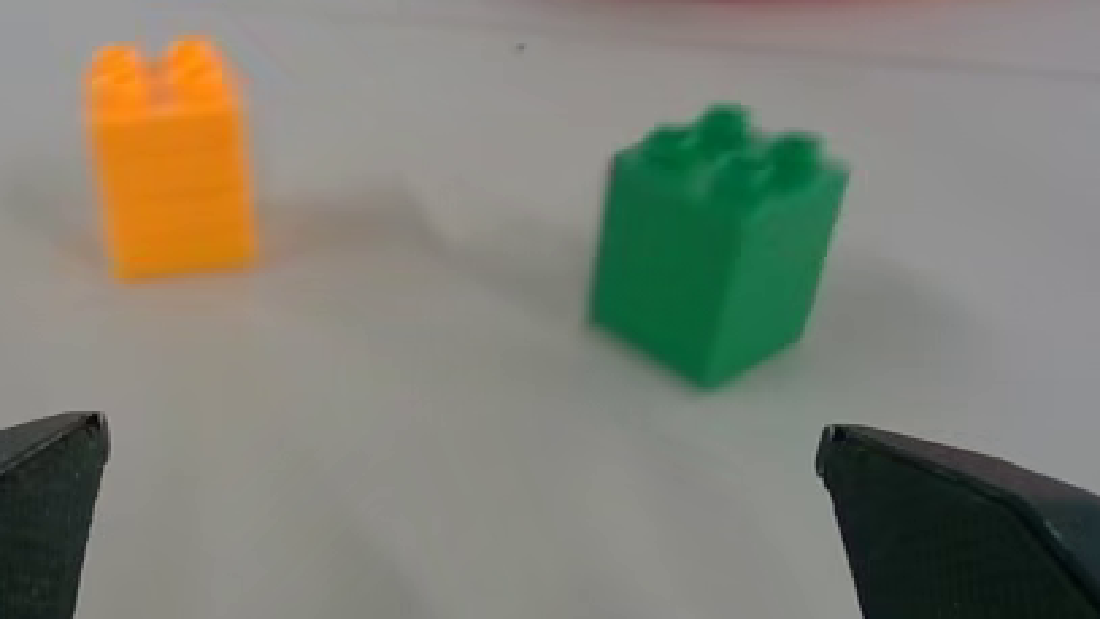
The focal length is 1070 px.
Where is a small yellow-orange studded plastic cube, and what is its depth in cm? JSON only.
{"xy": [168, 141], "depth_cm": 21.5}
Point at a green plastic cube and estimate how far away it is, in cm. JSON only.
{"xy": [722, 212], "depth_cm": 18.5}
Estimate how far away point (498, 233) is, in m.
0.241
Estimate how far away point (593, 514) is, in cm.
16.9
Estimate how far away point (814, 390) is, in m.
0.196
